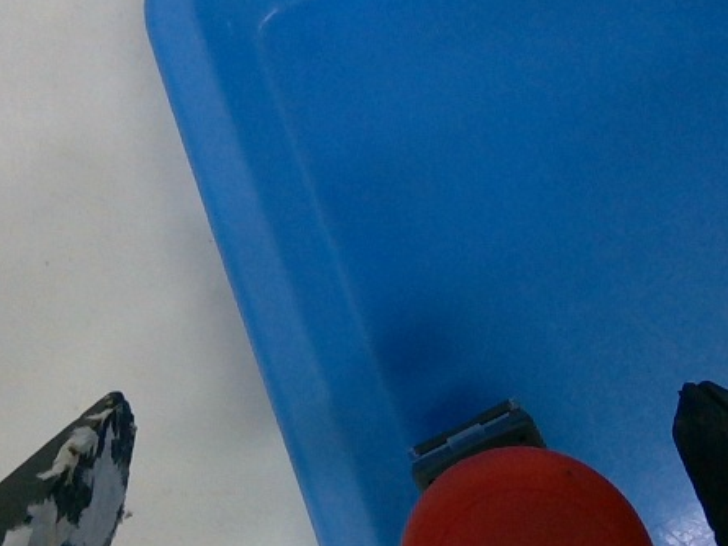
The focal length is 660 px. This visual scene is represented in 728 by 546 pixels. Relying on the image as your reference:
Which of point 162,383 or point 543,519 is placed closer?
point 543,519

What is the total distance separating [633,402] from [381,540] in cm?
7.5

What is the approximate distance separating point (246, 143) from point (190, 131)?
0.01 metres

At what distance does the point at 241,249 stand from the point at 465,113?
0.08 m

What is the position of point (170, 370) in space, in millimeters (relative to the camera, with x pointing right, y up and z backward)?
(-56, -28, -191)

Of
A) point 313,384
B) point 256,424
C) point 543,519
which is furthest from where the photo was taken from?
point 256,424

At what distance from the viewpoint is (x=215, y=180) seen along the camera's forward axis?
168 millimetres

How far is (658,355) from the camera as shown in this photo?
6.90 inches

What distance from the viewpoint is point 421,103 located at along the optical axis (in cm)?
19.4

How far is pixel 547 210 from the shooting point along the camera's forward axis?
0.18 m

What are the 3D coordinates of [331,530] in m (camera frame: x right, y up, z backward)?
(-0.007, -0.059, -0.151)

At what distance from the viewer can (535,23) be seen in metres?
0.20

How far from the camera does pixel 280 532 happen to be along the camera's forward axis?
0.593 feet

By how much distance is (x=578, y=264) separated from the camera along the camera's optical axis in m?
0.18

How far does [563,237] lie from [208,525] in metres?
0.13

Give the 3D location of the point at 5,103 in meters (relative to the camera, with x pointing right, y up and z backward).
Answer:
(-0.117, 0.055, -0.213)

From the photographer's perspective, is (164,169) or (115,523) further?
(164,169)

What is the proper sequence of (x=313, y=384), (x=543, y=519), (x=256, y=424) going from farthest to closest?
(x=256, y=424) > (x=313, y=384) > (x=543, y=519)

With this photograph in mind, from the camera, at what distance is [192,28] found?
177 millimetres

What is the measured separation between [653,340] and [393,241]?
0.07m

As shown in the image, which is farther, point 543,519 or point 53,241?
point 53,241

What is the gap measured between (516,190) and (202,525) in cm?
12.8

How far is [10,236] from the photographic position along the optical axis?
204 mm
